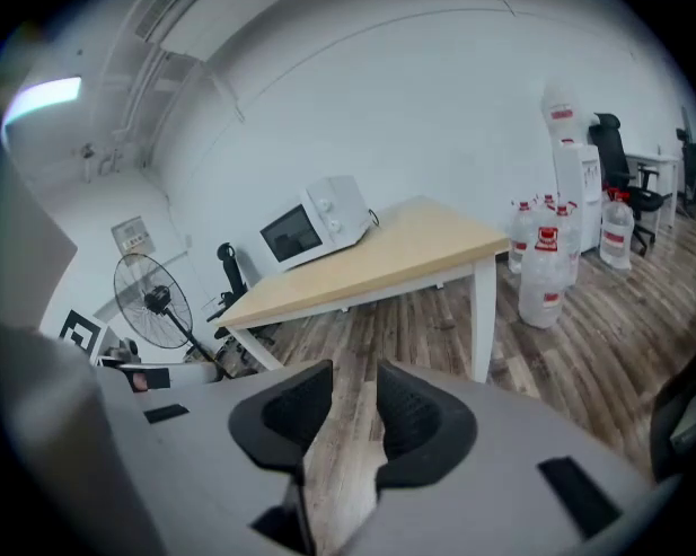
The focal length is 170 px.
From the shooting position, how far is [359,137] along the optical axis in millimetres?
1112

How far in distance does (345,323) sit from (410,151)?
5.184ft

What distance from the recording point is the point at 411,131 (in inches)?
39.66

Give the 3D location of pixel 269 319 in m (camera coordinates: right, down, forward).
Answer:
(-0.267, 0.141, 0.547)

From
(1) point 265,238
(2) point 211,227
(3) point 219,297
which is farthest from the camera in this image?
(3) point 219,297

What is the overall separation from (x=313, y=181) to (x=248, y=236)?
3.257ft

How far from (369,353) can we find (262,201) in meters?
1.70

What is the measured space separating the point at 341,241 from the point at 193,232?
2565mm

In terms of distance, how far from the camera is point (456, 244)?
33.0cm

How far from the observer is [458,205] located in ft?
3.91

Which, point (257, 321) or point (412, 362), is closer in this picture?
point (257, 321)

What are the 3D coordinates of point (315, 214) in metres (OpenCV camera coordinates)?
(-0.121, -0.232, 0.607)

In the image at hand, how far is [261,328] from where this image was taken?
7.112 ft

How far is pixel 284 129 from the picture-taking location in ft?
3.82

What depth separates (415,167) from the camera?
1.14m

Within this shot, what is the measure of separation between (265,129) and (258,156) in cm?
25.8

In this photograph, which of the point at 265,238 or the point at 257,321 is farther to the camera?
the point at 265,238

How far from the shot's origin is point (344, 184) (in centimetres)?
64.1

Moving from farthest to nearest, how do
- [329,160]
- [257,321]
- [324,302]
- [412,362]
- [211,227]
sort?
1. [211,227]
2. [329,160]
3. [412,362]
4. [257,321]
5. [324,302]

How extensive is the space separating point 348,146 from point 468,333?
5.316 feet

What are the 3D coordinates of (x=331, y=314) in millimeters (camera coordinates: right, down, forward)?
(-189, 404, 1898)

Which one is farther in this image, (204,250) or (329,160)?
(204,250)

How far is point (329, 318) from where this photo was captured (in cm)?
183.8
